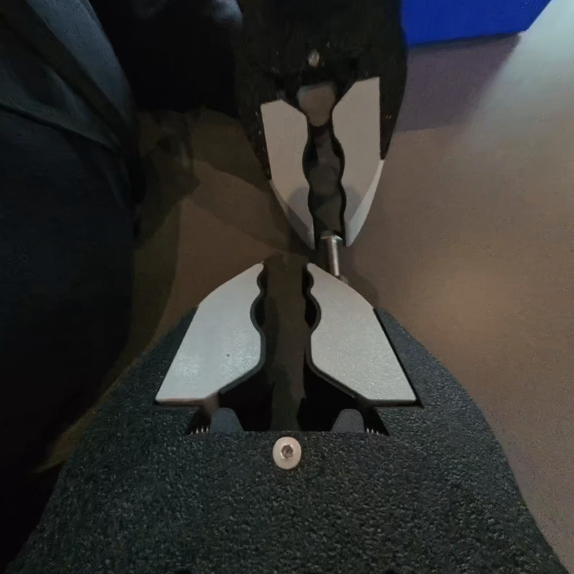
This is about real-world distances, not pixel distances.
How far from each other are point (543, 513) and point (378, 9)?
27.6 centimetres

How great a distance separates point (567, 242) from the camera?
18.7cm

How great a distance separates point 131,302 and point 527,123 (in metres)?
0.381

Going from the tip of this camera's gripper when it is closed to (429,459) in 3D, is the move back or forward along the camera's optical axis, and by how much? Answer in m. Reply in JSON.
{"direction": "back", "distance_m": 0.095}

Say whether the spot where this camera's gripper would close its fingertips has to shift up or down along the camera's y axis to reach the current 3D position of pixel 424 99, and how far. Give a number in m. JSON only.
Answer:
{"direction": "up", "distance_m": 0.178}

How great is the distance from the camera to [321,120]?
16.7 cm

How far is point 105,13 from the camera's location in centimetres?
17.7

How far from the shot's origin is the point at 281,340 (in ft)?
0.528

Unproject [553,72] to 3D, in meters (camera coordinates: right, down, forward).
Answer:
(0.286, -0.230, 0.258)

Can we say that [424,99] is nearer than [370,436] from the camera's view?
No

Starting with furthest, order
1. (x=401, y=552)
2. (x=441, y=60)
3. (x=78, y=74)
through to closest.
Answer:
(x=441, y=60)
(x=78, y=74)
(x=401, y=552)

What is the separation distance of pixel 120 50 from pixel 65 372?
24.5cm

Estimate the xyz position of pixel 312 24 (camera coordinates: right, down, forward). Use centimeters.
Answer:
(1.3, -13.6, 12.5)

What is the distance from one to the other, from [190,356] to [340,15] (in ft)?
0.577

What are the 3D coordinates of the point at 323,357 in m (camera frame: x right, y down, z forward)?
(0.011, 0.021, 0.073)

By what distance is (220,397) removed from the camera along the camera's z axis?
0.063 m

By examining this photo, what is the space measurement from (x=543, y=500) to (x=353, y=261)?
0.170 meters

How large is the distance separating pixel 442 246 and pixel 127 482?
0.710 feet

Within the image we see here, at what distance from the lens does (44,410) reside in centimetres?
11.5

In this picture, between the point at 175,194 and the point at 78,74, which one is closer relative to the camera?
the point at 78,74

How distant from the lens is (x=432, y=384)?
0.215 feet

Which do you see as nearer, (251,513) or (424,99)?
(251,513)

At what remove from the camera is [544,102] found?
241 mm

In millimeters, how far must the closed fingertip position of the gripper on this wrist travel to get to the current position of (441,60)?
315

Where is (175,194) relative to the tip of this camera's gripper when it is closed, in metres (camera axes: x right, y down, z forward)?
(-0.092, -0.066, 0.058)

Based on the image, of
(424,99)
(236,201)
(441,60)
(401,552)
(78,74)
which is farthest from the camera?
(441,60)

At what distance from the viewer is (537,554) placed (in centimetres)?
3.9
